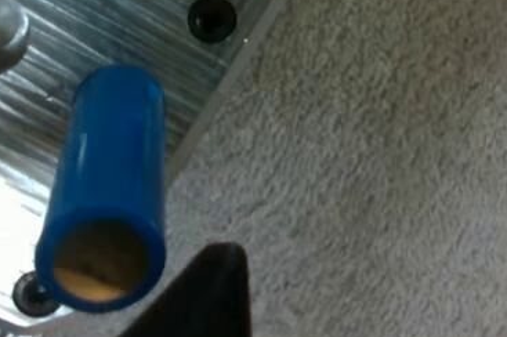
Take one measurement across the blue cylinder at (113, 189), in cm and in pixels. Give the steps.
Real size ~ 1.8 cm
Opposite edges: (56, 175), (163, 202)
Size in pixels = sqrt((163 - 56)**2 + (202 - 175)**2) = 110 px
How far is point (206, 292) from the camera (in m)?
0.097
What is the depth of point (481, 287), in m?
0.276
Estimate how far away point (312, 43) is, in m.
0.248
